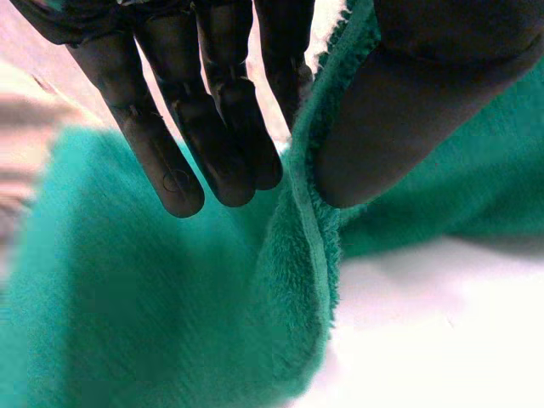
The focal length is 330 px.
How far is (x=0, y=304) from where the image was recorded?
163 millimetres

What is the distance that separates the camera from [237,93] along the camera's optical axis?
5.28 inches

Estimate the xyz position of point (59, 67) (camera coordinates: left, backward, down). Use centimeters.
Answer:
(34.0, -52.7, -22.3)

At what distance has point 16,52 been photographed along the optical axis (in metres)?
0.503

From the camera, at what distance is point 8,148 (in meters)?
0.251

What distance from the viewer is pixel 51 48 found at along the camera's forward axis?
0.516m

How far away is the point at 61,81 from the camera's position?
21.01 inches

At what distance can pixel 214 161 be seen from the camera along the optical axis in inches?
4.99

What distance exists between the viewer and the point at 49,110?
0.277 m

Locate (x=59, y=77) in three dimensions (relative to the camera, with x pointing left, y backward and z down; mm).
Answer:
(344, -532, -208)

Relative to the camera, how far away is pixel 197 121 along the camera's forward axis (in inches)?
4.98
